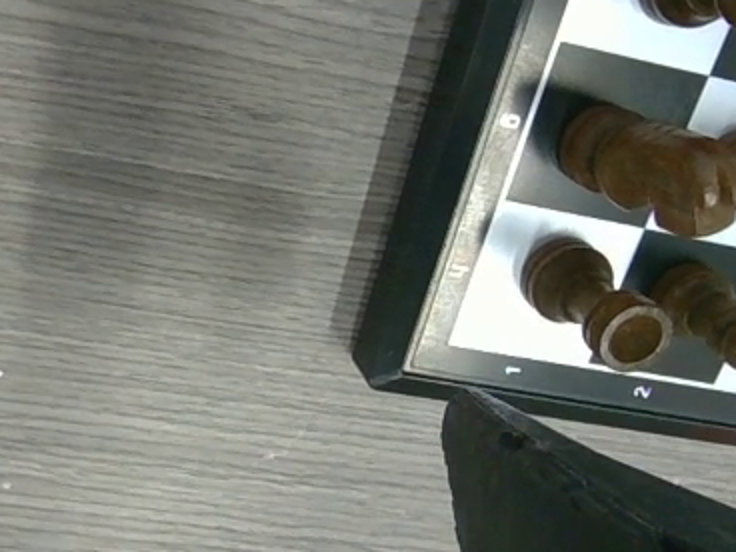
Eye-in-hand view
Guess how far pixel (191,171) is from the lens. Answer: About 17.9 cm from the camera.
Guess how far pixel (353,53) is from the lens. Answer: About 18.0 cm from the camera.
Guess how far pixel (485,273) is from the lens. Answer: About 18.7 cm from the camera.
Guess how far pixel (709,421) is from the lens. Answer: About 21.6 cm from the camera.
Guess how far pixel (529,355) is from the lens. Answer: About 19.7 cm from the camera.
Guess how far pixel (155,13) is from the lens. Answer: About 16.6 cm from the camera.
